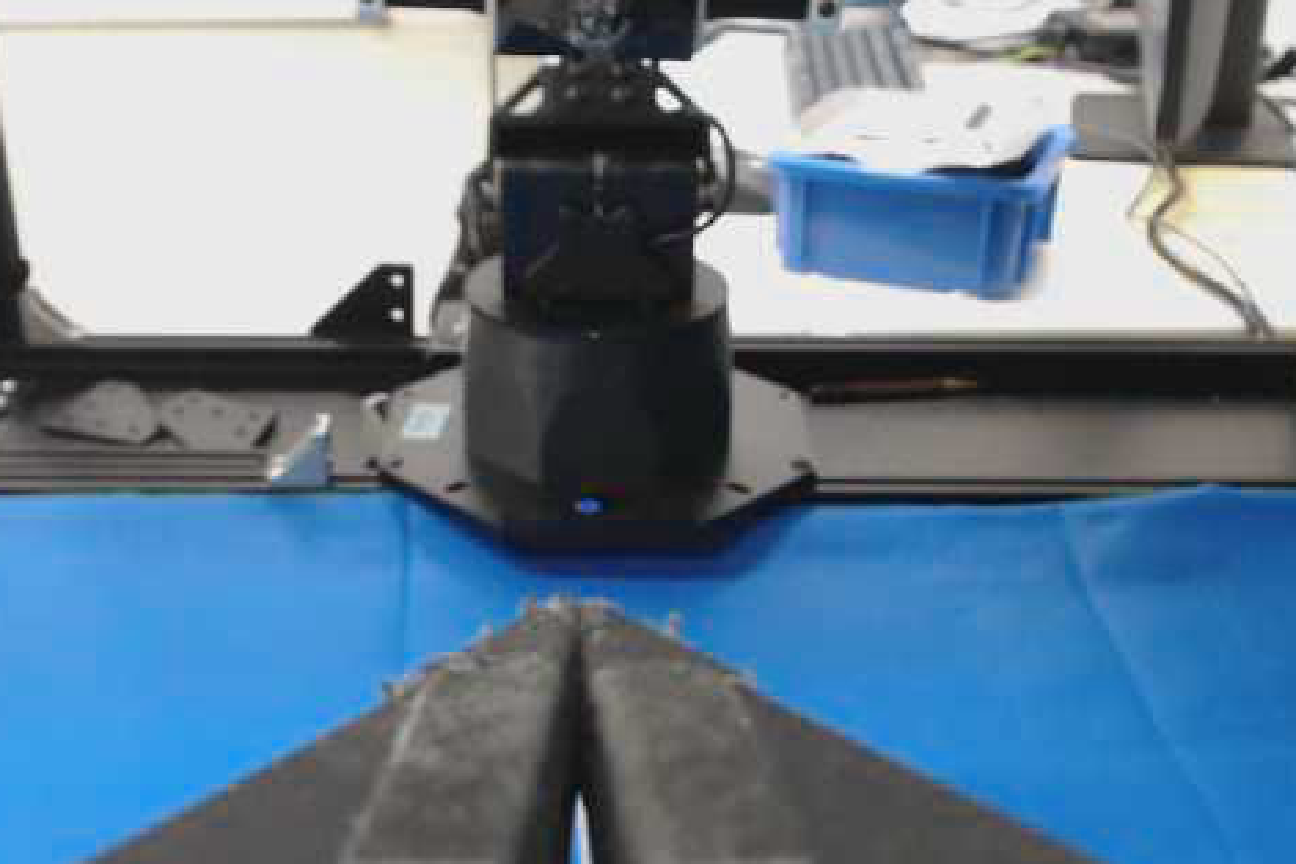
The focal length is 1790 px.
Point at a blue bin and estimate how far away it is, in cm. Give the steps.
Position in the image: (931, 232)
Endpoints: (778, 236), (1052, 209)
Size in the image = √((1052 - 778)² + (236 - 209)²) = 275 px
Actual size ≈ 16.8 cm
Depth = focal length · actual size / size in the image = 1790 · 16.8 / 275 = 109.4 cm
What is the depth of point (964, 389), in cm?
88.7
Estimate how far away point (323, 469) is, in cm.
80.6
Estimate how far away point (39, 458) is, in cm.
83.2
